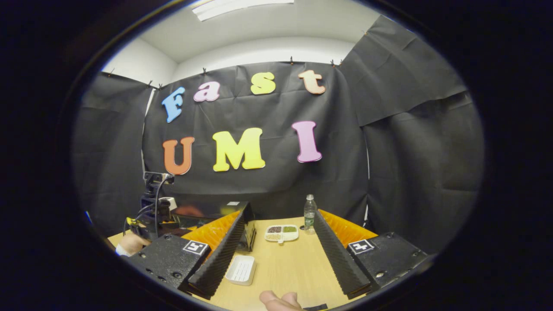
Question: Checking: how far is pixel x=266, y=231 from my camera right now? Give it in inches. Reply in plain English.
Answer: The camera is separated from pixel x=266, y=231 by 23.8 inches.

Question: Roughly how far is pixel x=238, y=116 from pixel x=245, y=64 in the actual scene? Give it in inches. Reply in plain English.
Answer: The distance of pixel x=238, y=116 from pixel x=245, y=64 is about 26.9 inches.

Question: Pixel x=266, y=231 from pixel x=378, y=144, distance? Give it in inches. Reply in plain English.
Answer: The direct distance between pixel x=266, y=231 and pixel x=378, y=144 works out to 35.0 inches.

